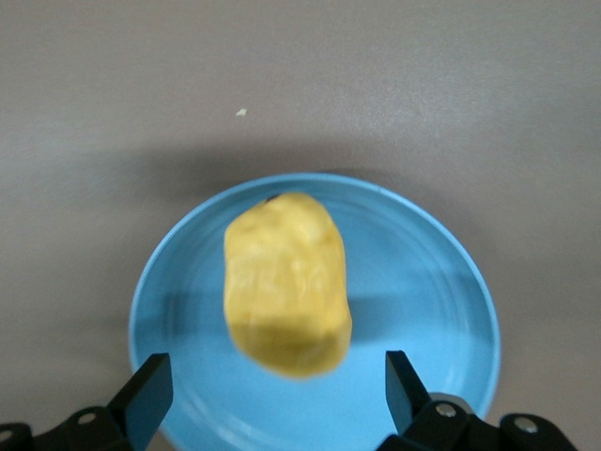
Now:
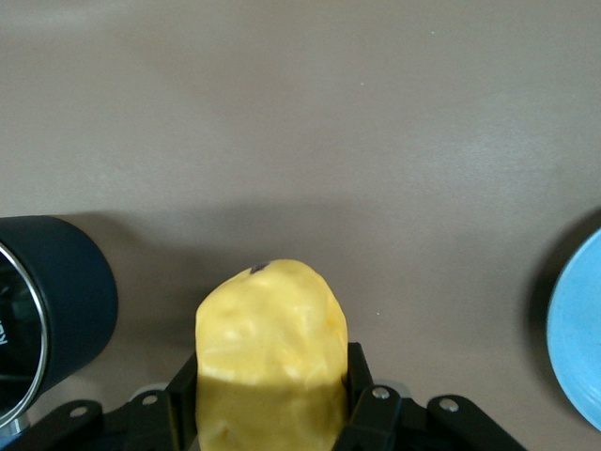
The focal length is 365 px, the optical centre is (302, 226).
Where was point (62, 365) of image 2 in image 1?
out of view
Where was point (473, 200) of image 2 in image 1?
[54, 191]
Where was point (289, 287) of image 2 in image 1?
moved
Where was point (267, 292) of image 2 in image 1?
moved
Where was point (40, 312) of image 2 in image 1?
out of view
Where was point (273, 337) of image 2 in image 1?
moved
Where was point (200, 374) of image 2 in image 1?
on the gripper
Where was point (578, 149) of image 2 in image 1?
[166, 116]
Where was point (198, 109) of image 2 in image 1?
out of view
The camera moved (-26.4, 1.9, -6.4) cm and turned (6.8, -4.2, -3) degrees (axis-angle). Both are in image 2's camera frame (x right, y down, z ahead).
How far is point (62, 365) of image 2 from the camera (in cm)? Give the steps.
In image 1: out of view, so can't triangulate
Estimated depth: about 27.9 cm
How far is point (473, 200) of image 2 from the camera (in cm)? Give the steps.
In image 1: (54, 191)
Lens distortion: small
Corrected for the turn = (54, 191) rotated by (-6.8, 4.2, 3) degrees = (94, 223)
Parallax in x = 94 - 473 = -379 px
Pixels from centre = 94 - 302 = -208 px
Depth = (focal length * move right - pixels from centre * move ahead) / parallax = (365 * (-26.4) - (-208) * (-6.4)) / (-379) = (-9636 - 1331.2) / (-379) = -10967.2 / (-379) = 28.9 cm
